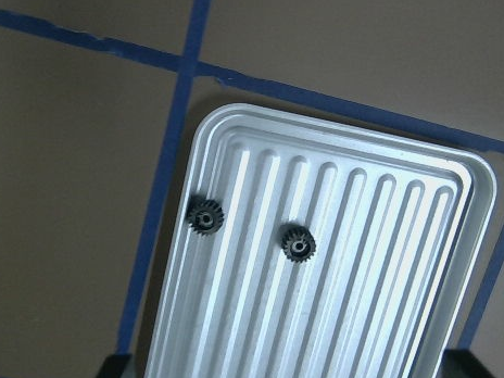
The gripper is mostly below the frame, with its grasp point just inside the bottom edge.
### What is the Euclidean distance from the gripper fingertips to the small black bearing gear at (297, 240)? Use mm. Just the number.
168

